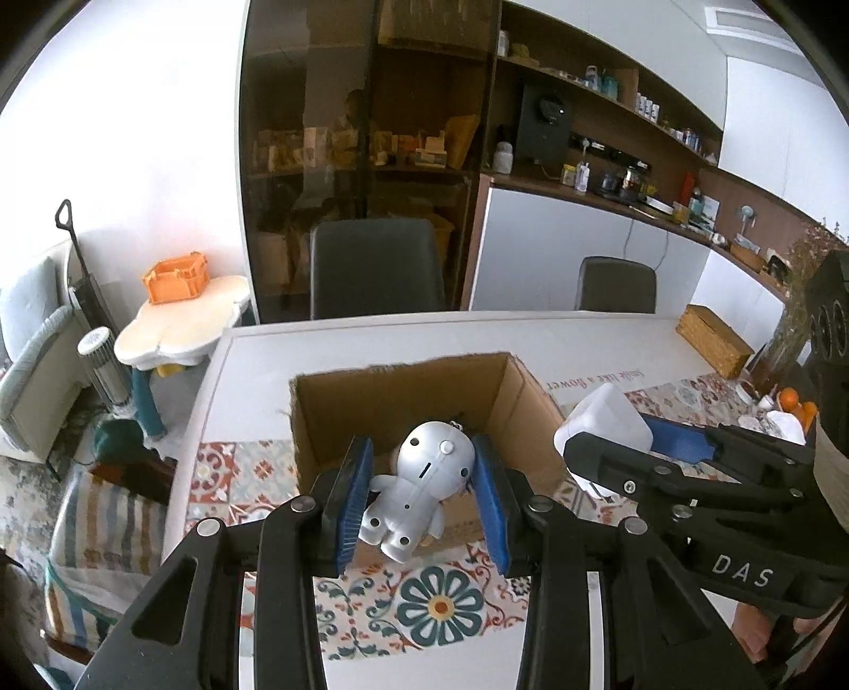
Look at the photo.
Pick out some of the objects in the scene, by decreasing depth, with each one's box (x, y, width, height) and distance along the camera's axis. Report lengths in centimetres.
- cardboard box: [254, 231, 38, 65]; 109.4 cm
- orange plastic basket: [142, 252, 68, 52]; 107.2 cm
- black chair: [310, 218, 135, 102]; 88.1 cm
- black chair: [575, 256, 81, 58]; 78.4 cm
- cardboard box: [291, 353, 275, 214]; 38.1 cm

